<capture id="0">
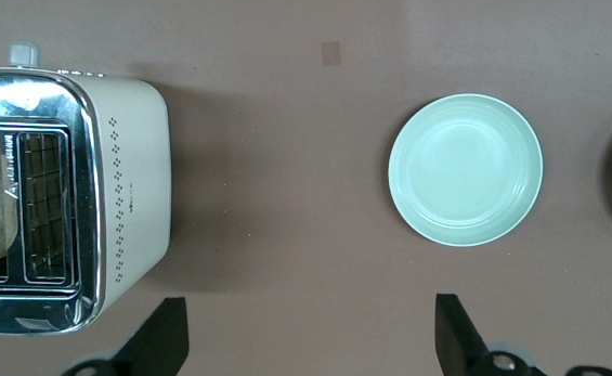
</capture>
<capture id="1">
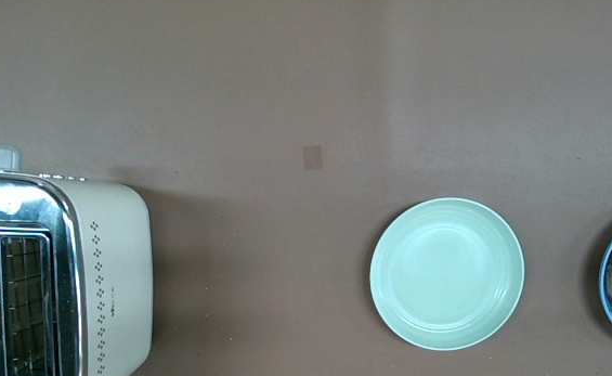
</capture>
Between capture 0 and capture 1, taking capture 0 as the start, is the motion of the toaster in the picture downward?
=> Yes
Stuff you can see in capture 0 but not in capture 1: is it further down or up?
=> Down
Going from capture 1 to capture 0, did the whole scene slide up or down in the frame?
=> Up
